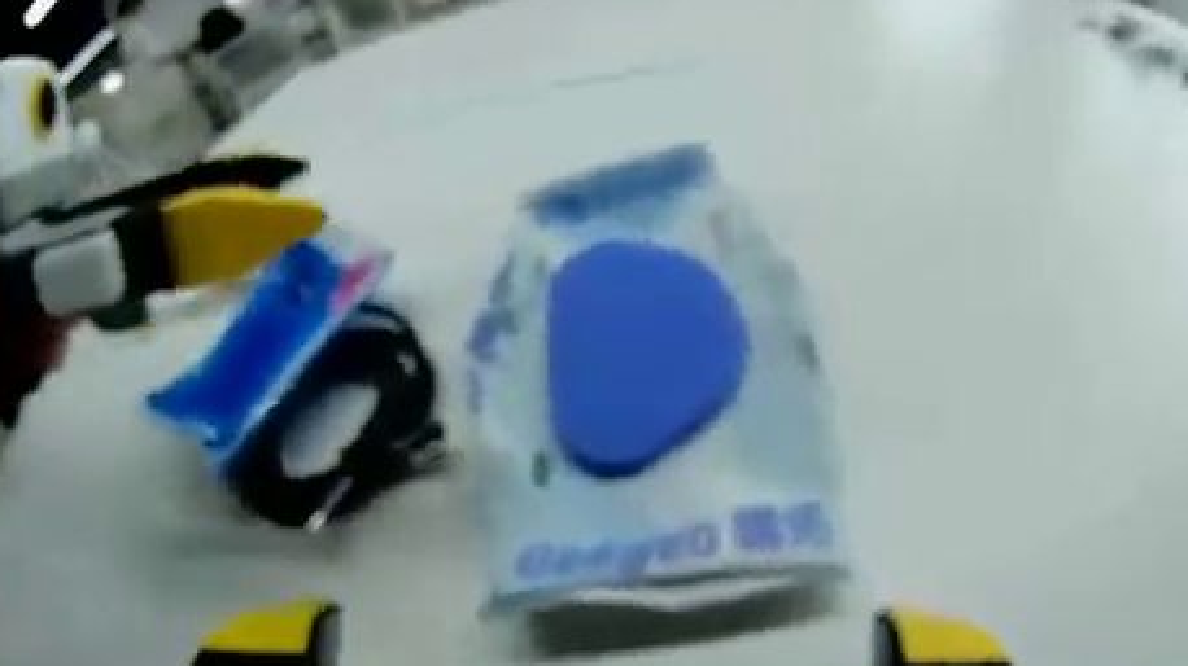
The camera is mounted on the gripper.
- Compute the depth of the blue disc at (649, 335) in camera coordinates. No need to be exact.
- About 20 centimeters.
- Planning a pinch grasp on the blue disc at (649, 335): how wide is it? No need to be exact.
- It measures about 7 centimeters.
